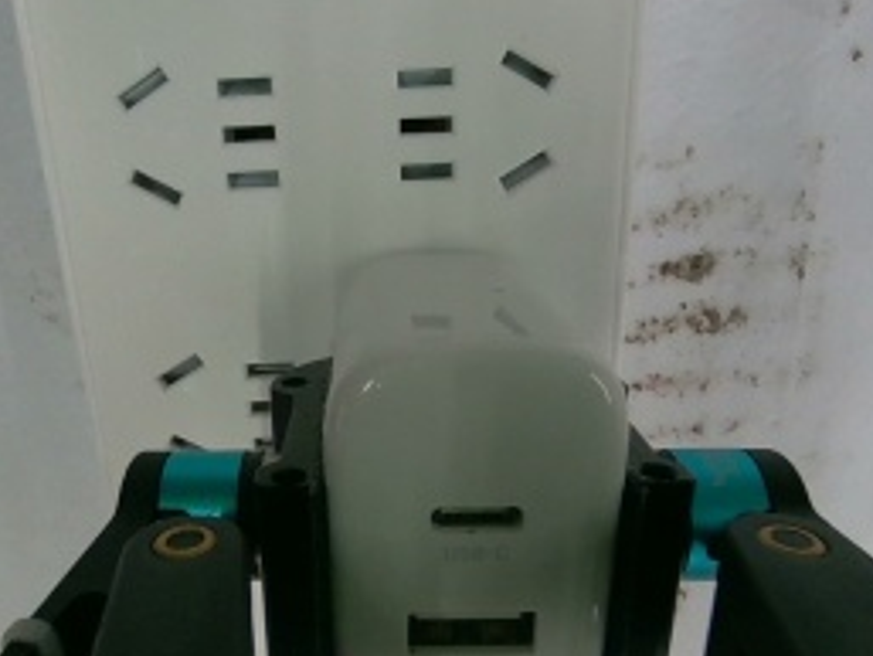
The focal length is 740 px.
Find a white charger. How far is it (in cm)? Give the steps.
Position in the image: (473, 436)
Edge pixels: (331, 511), (616, 511)
Apparent span = 616 − 331 = 285 px
Physical span ≈ 2.9 cm
Depth = focal length × physical span ÷ apparent span = 740 × 2.9 ÷ 285 = 7.5 cm
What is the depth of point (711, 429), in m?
0.15
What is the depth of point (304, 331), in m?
0.11
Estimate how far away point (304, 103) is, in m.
0.10
